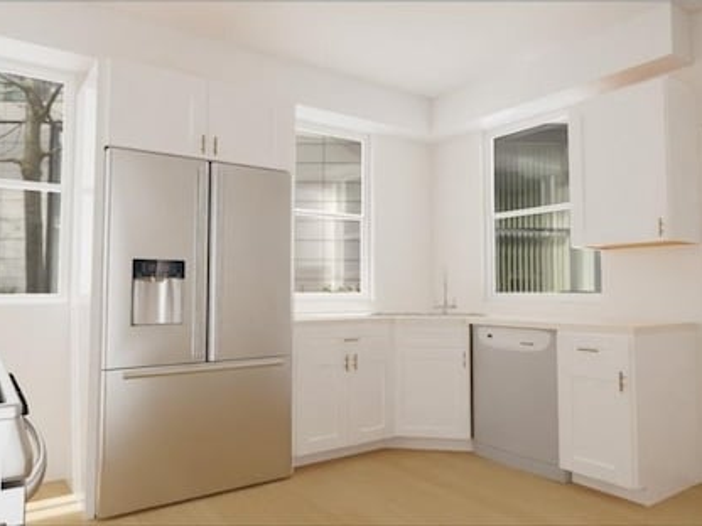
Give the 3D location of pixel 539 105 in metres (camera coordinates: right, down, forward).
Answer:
(1.27, -1.06, 3.98)

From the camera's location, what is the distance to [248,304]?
10.7ft

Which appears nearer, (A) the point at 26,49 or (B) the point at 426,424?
(A) the point at 26,49

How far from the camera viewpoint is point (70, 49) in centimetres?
314

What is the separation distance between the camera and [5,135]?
3.34m

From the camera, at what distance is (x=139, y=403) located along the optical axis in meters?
2.90

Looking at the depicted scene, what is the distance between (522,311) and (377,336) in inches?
43.3

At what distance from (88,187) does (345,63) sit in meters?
1.87

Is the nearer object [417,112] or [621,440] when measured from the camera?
[621,440]

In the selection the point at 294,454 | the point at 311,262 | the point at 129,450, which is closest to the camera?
the point at 129,450

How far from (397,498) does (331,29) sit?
2.65m

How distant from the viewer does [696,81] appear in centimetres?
329

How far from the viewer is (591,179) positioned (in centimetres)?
344

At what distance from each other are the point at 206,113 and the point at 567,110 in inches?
92.1

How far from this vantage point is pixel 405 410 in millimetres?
3953

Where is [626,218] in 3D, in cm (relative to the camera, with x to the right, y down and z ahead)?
(152, -25, 323)

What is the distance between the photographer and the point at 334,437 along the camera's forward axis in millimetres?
3648

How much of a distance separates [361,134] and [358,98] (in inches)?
16.7

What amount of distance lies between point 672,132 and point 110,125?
2.87m

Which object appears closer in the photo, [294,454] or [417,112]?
[294,454]

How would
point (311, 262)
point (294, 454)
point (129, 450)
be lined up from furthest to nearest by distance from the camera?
point (311, 262) > point (294, 454) > point (129, 450)

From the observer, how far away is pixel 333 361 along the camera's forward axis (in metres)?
3.69

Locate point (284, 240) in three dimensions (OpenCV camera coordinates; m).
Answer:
(-0.38, -0.13, 3.43)
